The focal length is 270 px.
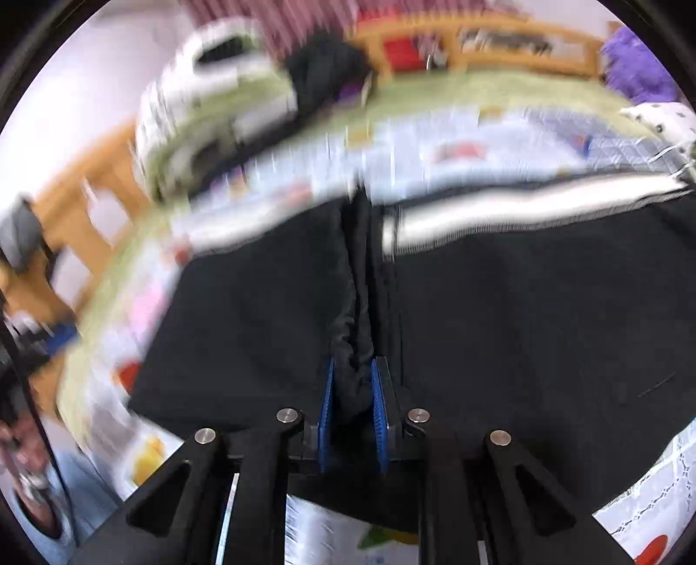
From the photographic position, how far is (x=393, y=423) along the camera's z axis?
7.8 centimetres

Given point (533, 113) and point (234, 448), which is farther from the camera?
point (533, 113)

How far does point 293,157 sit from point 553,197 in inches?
19.22

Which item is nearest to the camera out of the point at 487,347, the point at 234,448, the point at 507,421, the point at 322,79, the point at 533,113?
the point at 234,448

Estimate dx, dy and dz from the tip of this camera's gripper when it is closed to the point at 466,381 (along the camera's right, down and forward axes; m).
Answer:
(0.062, 0.011, 0.006)

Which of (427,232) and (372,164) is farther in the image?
(372,164)

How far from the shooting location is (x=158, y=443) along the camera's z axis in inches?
7.27

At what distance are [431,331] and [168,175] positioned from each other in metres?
0.812

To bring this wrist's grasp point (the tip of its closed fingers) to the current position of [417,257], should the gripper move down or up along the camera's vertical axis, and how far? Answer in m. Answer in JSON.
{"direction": "up", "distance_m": 0.067}

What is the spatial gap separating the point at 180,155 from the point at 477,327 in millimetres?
774

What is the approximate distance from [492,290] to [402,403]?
11.6cm

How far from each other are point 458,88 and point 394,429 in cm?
83.4

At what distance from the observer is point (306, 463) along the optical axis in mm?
67

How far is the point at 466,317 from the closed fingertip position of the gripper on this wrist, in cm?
8.2

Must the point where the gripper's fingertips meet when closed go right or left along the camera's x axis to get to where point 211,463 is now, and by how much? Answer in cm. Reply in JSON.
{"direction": "left", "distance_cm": 4.1}

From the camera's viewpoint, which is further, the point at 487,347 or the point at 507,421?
the point at 487,347

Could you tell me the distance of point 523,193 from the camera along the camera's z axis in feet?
0.682

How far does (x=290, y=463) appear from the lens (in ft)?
0.221

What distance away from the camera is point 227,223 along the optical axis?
412mm

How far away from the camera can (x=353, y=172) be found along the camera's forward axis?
358 millimetres

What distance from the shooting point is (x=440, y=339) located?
15.6 cm

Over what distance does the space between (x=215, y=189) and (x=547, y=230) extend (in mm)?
675

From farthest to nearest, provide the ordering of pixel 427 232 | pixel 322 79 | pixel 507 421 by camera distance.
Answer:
1. pixel 322 79
2. pixel 427 232
3. pixel 507 421

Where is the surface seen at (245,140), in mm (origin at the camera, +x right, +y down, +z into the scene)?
(-264, -380, 538)

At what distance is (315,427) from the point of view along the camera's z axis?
76 mm

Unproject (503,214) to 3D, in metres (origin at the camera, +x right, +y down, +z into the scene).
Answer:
(0.131, -0.071, 0.200)

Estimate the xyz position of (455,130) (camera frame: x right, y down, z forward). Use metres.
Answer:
(0.167, -0.271, 0.356)
